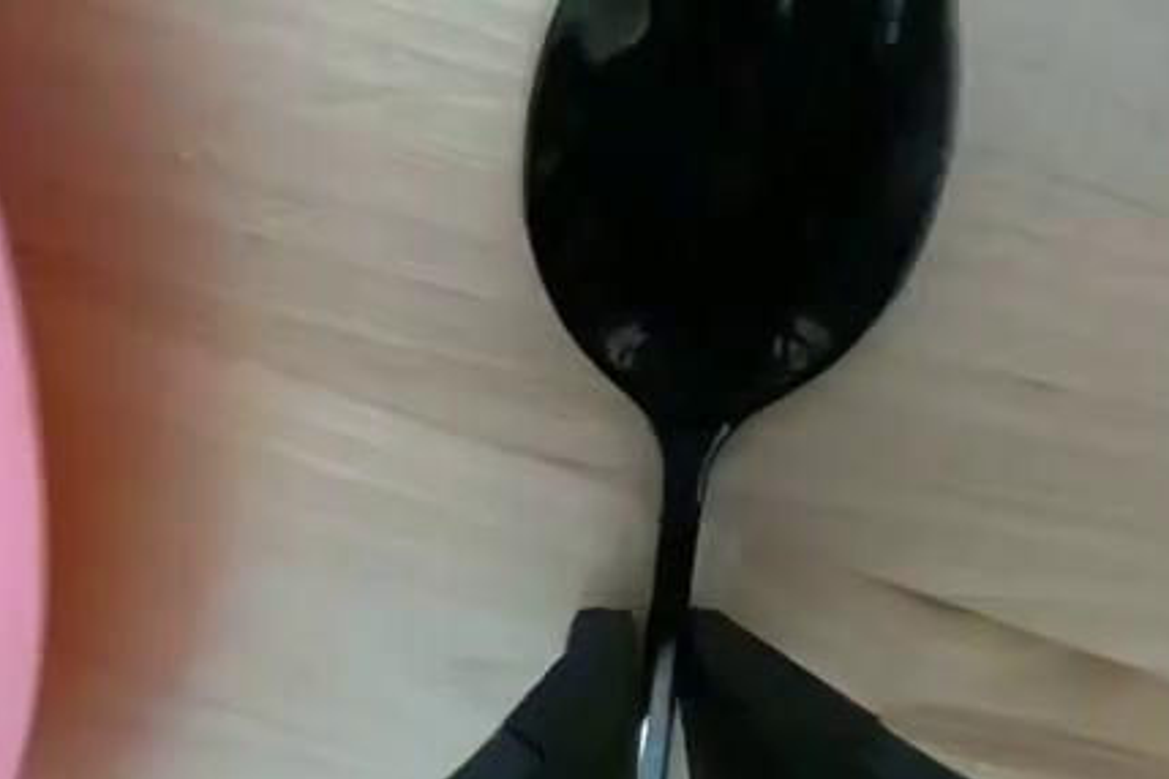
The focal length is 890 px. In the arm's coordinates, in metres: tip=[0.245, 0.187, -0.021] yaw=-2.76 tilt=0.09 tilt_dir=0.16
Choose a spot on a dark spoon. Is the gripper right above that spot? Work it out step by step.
Dark spoon: at (739, 178)
Going straight down, the gripper lands at: (670, 640)
Gap right in the picture ≈ 0.005 m
Gap up in the picture ≈ 0.054 m
Picture right, in the arm's axes = (cos(yaw), sin(yaw)) = (cos(-2.76), sin(-2.76)) = (-0.928, -0.372)
Picture up, in the arm's axes = (-sin(yaw), cos(yaw)) = (0.372, -0.928)
Move = gap right × picture right + gap up × picture up = 0.005 × (-0.928, -0.372) + 0.054 × (0.372, -0.928) = (0.015, -0.052) m
Target = tip + move = (0.245, 0.187) + (0.015, -0.052) = (0.260, 0.135) m
Distance to move = √(0.015² + (-0.052)²) = 0.054 m
Lined up (within 0.02 m)? 0.054 ≥ 0.02, so no
